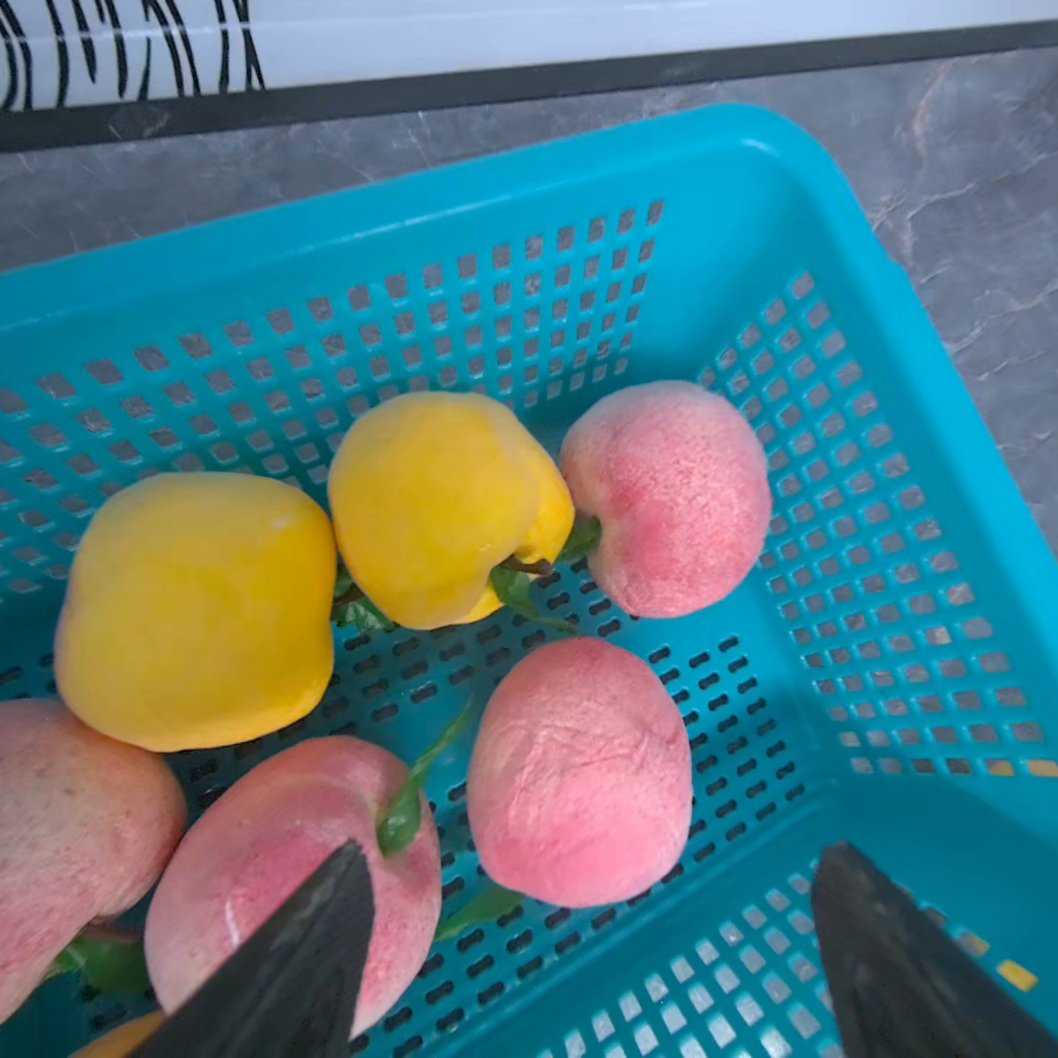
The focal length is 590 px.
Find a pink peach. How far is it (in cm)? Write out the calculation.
Location: (581, 751)
Edge pixels: (469, 772), (690, 772)
Apparent span = 690 - 469 = 221 px
Actual span: about 6.6 cm
Depth = focal length * actual span / apparent span = 590 * 6.6 / 221 = 17.6 cm
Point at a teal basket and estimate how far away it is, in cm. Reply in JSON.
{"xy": [898, 696], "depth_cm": 21.2}
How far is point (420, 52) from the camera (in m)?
0.290
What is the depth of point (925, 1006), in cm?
6.6
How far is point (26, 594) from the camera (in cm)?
19.0
